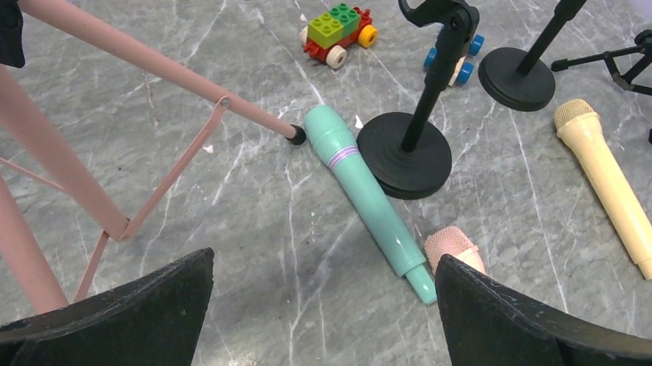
the mint-green microphone located at <327, 132> grip opening: 3.3 cm
longest extent of the mint-green microphone located at <327, 132>: 23.4 cm
depth reading for the black round-base stand located at <411, 173>: 42.7 cm
point-to-point distance the pale yellow microphone located at <576, 117>–the black round-base stand located at <411, 173>: 23.1 cm
the pale yellow microphone located at <576, 117> z distance from camera: 47.1 cm
